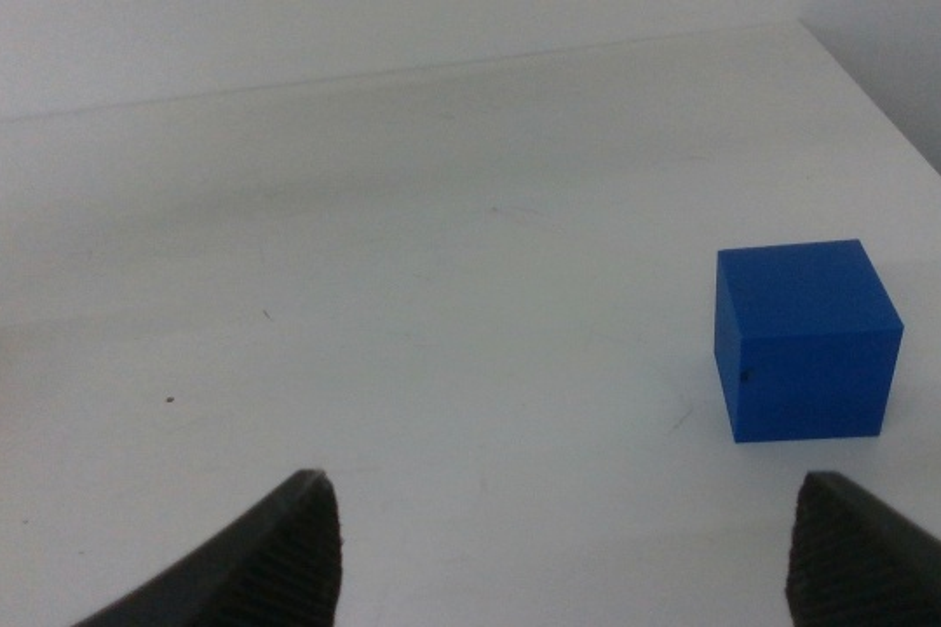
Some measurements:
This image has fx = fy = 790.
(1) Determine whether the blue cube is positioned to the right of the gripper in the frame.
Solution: Yes.
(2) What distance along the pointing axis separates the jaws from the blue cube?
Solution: Around 13.8 cm forward.
